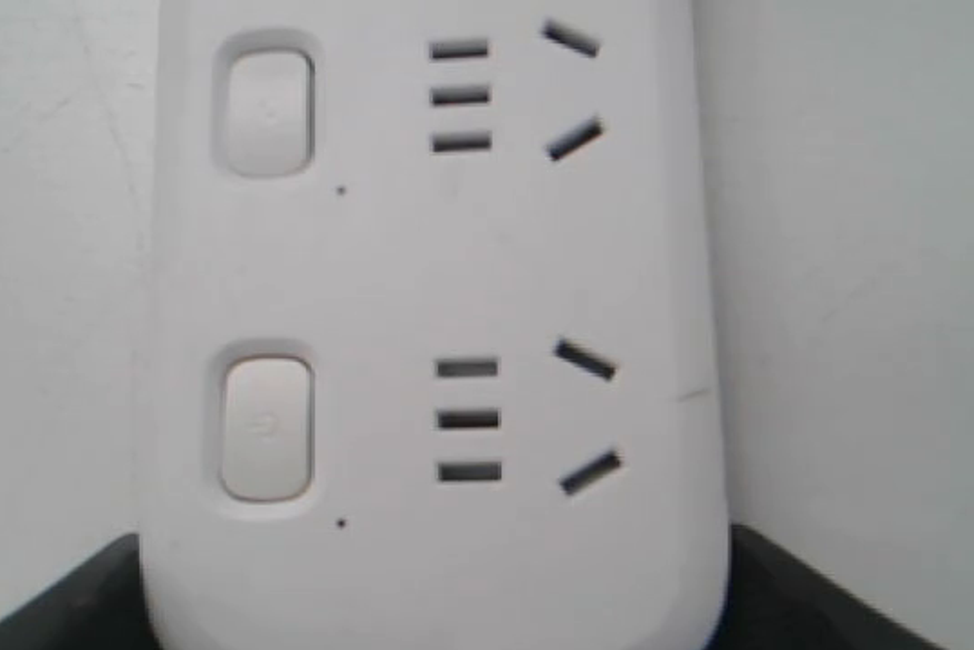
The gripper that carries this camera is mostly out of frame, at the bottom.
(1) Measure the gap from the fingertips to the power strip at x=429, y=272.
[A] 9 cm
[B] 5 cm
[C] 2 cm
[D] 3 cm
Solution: [B]
